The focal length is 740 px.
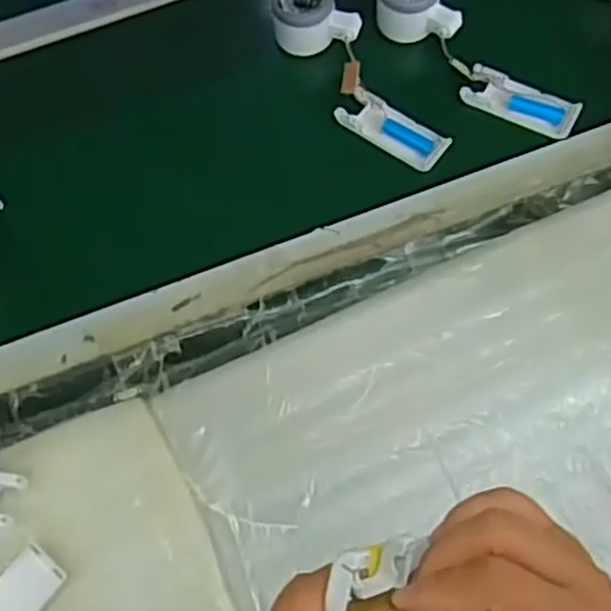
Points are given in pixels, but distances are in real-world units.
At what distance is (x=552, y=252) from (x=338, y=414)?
0.222 meters

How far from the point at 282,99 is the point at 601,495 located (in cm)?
47.7

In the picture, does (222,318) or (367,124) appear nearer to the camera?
(222,318)

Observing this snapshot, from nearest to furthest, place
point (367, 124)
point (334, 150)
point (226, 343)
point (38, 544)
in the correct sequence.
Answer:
point (38, 544) → point (226, 343) → point (367, 124) → point (334, 150)

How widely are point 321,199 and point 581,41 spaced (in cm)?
30.4

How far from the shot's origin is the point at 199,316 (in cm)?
62.1

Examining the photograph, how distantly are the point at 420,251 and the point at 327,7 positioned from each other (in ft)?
0.827

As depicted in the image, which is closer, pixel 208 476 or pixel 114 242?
pixel 208 476

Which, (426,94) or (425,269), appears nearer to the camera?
(425,269)

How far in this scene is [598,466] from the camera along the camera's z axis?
55.5cm

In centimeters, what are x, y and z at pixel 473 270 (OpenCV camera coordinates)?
(14.0, -2.9, 61.6)

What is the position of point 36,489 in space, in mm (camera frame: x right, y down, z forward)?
(-204, 140, 566)

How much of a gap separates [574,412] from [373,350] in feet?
0.527

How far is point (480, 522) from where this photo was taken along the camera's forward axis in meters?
0.299

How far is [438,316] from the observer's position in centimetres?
60.4

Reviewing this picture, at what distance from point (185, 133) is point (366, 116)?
0.207 metres

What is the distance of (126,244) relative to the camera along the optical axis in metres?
0.792

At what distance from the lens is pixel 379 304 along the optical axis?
61.7 cm

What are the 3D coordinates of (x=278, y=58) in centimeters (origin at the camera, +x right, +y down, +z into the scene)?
(-2.7, -25.2, 75.0)

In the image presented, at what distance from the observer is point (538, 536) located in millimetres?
303

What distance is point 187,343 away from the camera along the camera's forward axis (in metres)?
0.615

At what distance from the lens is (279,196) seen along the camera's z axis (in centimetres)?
79.0

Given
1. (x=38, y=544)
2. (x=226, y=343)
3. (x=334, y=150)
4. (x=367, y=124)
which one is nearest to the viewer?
(x=38, y=544)
